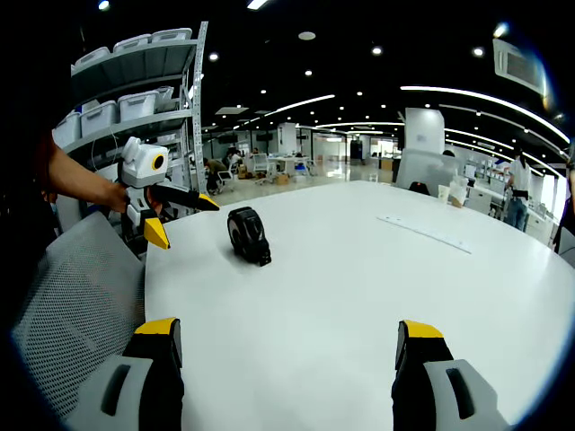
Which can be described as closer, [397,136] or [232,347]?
[232,347]

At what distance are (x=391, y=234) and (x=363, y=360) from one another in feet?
1.071

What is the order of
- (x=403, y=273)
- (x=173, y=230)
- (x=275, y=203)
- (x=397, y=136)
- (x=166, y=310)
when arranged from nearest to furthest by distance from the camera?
(x=166, y=310), (x=403, y=273), (x=173, y=230), (x=275, y=203), (x=397, y=136)

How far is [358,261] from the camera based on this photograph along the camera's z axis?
315mm

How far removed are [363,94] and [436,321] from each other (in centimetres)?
520.1

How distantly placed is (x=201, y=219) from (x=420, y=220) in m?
0.674

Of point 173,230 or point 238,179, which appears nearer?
point 173,230

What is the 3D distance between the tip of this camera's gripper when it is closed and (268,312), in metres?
0.109

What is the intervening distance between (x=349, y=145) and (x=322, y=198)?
511.6 cm

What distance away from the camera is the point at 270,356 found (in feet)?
0.534

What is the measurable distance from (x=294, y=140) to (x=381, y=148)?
101.82 inches

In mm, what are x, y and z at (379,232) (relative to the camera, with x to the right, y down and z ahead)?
(212, 7, 417)

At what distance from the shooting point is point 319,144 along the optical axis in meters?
5.095

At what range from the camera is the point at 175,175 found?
3.428ft

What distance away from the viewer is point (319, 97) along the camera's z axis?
407.3 cm

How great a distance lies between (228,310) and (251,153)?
17.501 feet

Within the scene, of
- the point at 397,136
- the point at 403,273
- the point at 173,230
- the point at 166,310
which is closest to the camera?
the point at 166,310

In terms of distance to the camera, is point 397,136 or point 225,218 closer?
point 225,218

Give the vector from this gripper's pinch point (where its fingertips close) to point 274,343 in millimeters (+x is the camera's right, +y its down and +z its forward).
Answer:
(-21, 61, 53)

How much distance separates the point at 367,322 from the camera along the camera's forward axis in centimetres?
19.5

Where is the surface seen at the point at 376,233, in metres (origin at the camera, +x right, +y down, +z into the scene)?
(0.203, 0.009, 0.414)

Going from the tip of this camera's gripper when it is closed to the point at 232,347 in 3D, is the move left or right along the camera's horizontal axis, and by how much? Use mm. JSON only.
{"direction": "left", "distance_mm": 67}

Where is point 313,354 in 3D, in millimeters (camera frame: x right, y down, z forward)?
(23, 129, 164)

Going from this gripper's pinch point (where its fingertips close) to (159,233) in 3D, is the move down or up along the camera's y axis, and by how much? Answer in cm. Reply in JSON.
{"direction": "up", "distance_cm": 5.6}

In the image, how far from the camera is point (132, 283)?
0.253 metres

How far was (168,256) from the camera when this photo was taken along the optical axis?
13.84 inches

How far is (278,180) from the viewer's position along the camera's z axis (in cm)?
444.2
